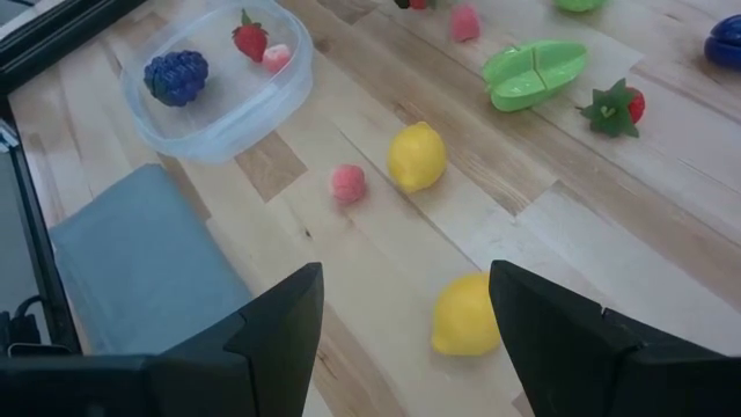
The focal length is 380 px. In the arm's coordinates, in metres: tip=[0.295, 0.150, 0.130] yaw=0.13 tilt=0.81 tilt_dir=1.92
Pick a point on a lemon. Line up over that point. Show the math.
Lemon: pixel (466, 313)
Where the gripper would land: (436, 328)
Offset right in the picture ≈ 0.017 m
Offset up in the picture ≈ 0.008 m
Picture right, in the arm's axes = (cos(yaw), sin(yaw)) = (cos(0.13), sin(0.13)) = (0.992, 0.130)
Picture up, in the arm's axes = (-sin(yaw), cos(yaw)) = (-0.130, 0.992)
Move = offset right × picture right + offset up × picture up = 0.017 × (0.992, 0.130) + 0.008 × (-0.130, 0.992) = (0.016, 0.010) m
Goal = tip + move = (0.295, 0.150) + (0.016, 0.010) = (0.311, 0.160) m
Distance to move = √(0.016² + 0.010²) = 0.019 m
Already lined up (within 0.02 m)? 0.019 < 0.02, so yes
